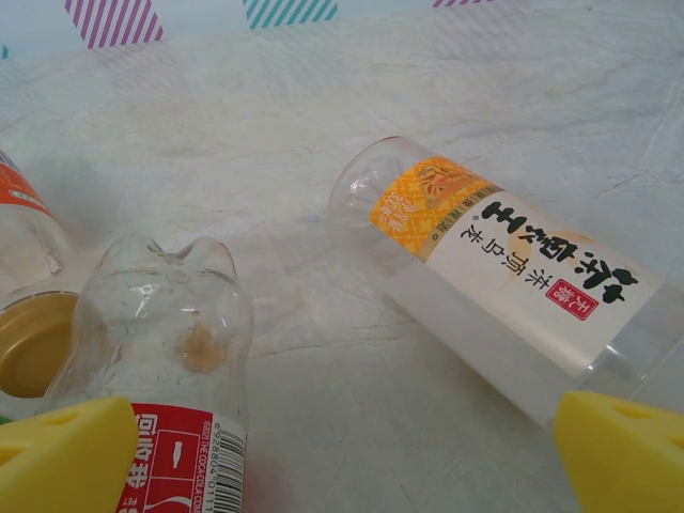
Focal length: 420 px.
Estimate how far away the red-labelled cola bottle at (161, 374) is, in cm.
12.8
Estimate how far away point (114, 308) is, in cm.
13.5
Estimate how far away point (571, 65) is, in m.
0.28
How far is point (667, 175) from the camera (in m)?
0.21
